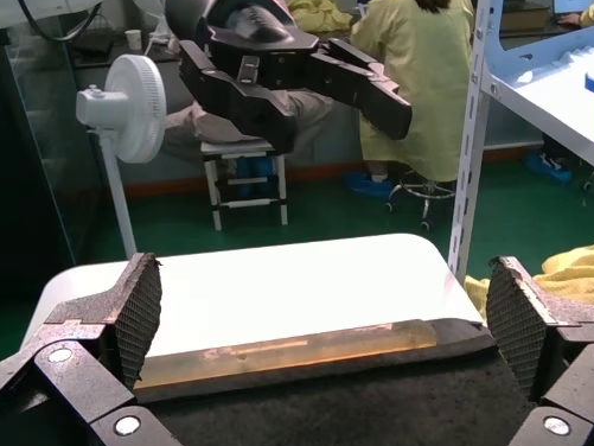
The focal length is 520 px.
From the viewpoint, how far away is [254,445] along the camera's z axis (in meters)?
0.47

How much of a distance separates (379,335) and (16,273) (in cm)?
169.0

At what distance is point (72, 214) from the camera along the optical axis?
6.808ft

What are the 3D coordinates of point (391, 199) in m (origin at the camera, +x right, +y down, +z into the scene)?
(0.456, -0.109, 2.493)

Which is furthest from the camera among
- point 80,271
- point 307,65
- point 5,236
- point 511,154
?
point 511,154

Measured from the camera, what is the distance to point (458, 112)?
2226 millimetres

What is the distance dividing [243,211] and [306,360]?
2003 millimetres

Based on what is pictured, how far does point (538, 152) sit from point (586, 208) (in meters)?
0.47

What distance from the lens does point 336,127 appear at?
8.865 feet

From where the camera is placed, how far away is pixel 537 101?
1.680ft

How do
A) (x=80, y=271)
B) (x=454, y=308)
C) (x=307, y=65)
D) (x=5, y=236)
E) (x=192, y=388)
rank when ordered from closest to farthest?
(x=307, y=65) → (x=192, y=388) → (x=454, y=308) → (x=80, y=271) → (x=5, y=236)

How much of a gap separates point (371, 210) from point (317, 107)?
1.838 ft

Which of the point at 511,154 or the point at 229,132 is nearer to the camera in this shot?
the point at 229,132

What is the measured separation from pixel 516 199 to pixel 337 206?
2.923 feet

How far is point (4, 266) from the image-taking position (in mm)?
1842

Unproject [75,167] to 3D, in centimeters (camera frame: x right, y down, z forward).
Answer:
(-93.6, -23.2, 218.8)

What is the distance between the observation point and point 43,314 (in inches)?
27.39

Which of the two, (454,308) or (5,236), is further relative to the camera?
(5,236)

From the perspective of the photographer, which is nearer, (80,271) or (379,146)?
(80,271)

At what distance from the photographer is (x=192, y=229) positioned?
241.6 centimetres

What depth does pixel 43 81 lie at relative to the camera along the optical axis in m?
1.89

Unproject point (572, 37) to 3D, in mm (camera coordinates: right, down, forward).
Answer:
(341, -230, 644)

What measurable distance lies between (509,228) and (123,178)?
1.92 meters
